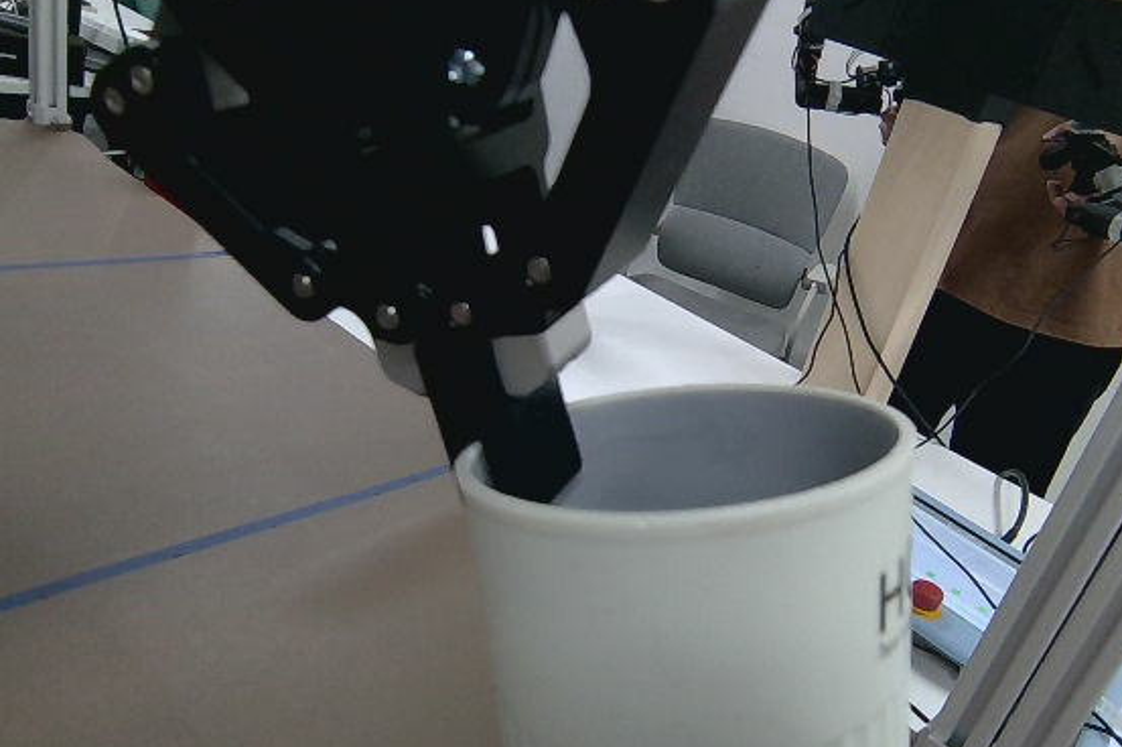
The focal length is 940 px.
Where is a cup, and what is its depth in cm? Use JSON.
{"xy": [700, 612], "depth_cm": 15.4}
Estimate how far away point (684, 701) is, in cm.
16.1
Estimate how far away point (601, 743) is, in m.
0.170
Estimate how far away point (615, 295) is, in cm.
142.0
